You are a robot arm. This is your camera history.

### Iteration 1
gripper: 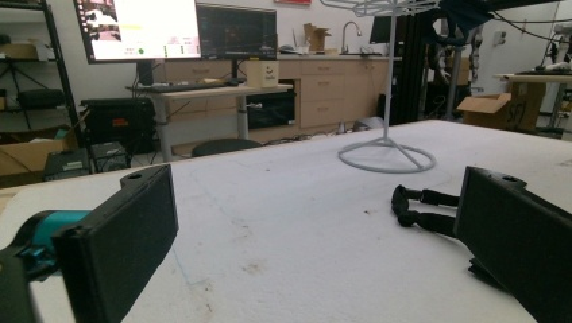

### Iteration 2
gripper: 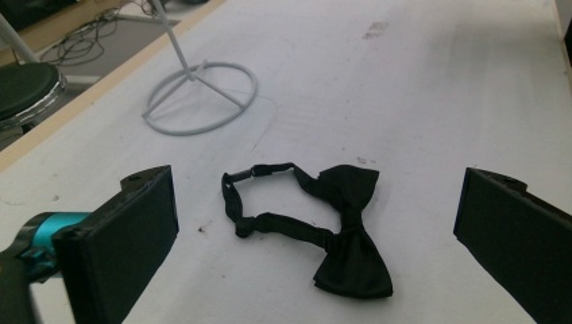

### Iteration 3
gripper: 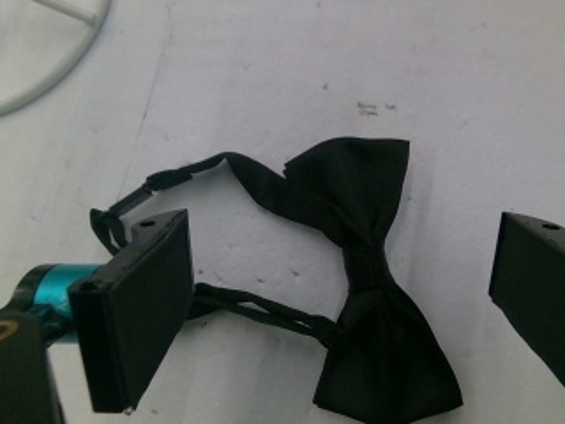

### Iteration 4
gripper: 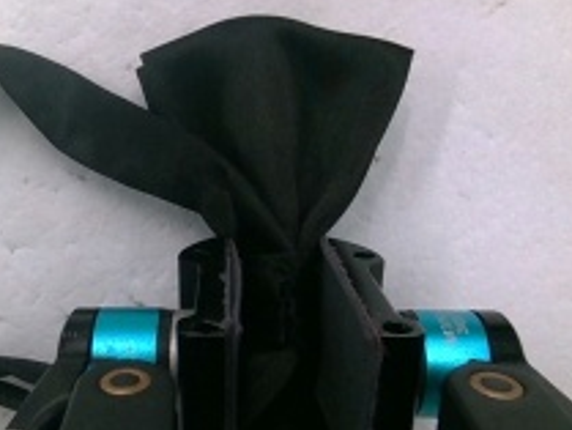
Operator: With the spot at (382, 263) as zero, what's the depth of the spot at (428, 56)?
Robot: About 3.0 cm.
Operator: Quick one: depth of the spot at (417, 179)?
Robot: About 11.6 cm.
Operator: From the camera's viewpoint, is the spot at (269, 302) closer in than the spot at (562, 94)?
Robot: Yes.
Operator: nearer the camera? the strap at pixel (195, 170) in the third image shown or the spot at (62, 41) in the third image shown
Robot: The strap at pixel (195, 170) in the third image shown.
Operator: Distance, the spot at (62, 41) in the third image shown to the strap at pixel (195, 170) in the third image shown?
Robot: About 10.9 cm.
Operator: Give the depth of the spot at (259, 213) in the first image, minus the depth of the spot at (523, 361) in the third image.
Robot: 15.1 cm.
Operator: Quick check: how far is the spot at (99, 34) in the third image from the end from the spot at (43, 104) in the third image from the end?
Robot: About 164.5 cm.
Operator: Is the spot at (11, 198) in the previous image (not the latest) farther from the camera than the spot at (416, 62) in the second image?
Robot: No.
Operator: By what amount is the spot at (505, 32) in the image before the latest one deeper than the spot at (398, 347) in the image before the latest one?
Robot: About 2.7 cm.
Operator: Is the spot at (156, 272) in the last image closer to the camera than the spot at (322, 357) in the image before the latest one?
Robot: Yes.
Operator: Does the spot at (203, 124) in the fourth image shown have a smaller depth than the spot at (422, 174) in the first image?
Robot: Yes.
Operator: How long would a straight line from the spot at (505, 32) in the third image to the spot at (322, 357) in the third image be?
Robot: About 15.2 cm.
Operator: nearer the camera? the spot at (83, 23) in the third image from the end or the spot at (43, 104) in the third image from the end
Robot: The spot at (43, 104) in the third image from the end.
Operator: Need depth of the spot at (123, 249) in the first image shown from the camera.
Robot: About 6.4 cm.
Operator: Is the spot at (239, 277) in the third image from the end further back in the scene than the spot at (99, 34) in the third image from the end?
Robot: No.
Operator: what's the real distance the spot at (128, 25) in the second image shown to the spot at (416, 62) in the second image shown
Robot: About 248.0 cm.
